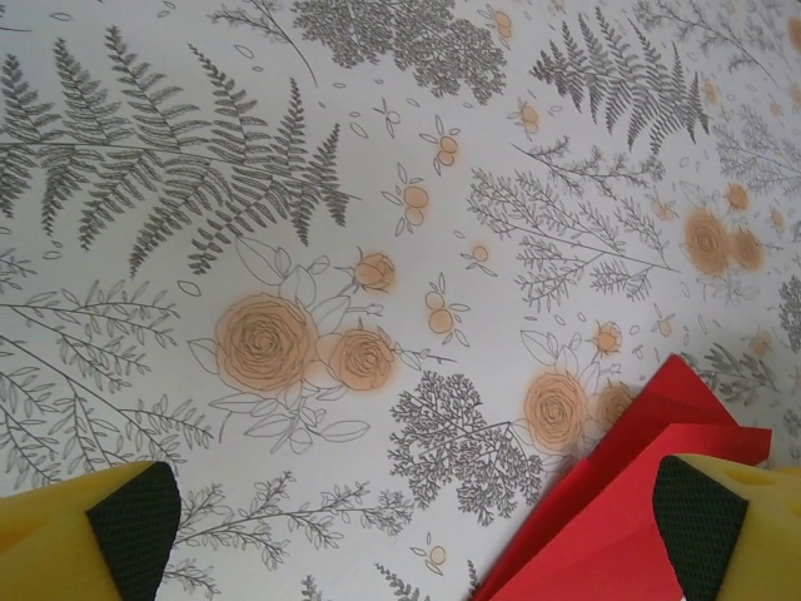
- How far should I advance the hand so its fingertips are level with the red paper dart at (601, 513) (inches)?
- 3.9 in
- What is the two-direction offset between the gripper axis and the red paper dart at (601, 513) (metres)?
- right 0.094 m and down 0.126 m
